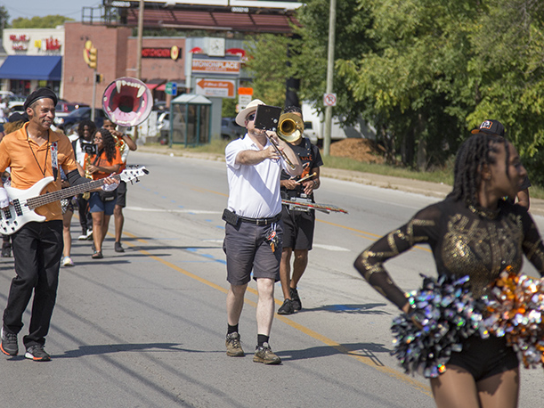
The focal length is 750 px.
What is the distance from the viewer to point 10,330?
593cm

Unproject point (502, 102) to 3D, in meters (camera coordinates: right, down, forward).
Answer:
(6.37, -2.79, 20.74)

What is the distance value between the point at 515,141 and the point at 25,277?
18.0m

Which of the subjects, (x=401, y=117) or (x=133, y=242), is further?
(x=401, y=117)

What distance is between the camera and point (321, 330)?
702 centimetres

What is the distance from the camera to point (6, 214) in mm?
5953

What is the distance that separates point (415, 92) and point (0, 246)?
18890 mm

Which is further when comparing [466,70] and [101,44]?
[101,44]

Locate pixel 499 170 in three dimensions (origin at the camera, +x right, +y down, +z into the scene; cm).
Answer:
(98, -14, 325)

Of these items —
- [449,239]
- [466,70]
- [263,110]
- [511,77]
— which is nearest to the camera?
[449,239]

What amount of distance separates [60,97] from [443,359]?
69508 mm

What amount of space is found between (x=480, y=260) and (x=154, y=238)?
984 cm

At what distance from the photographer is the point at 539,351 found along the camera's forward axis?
3.15m

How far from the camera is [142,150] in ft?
121

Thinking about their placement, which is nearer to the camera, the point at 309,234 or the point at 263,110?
the point at 263,110

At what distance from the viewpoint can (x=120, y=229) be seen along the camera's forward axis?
11163 mm

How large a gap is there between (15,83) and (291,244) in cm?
7252

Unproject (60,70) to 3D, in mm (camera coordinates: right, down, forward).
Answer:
(-20288, -12798, 71518)

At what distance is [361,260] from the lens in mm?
3321

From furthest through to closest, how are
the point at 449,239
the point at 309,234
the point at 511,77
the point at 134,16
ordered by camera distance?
the point at 134,16
the point at 511,77
the point at 309,234
the point at 449,239

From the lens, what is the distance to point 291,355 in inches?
244

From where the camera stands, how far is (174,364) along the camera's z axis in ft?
19.3

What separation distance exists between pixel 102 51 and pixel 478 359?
64361 millimetres
